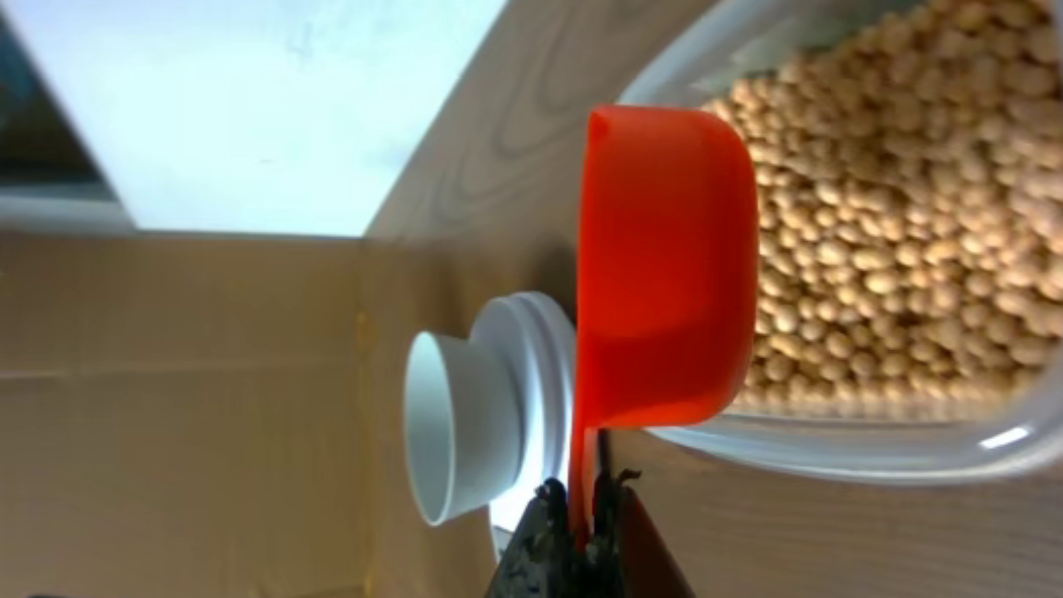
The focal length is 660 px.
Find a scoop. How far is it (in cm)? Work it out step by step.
Pixel: (667, 182)
Edges: (579, 322), (753, 330)
Span in pixels = √((753 − 579)² + (330 − 322)²) = 174 px
Real span ≈ 2.9 cm
Depth = focal length × real span / span in pixels = 660 × 2.9 / 174 = 11.0 cm
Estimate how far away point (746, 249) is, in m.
0.11
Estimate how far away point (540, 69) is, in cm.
46.0
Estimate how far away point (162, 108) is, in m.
0.67
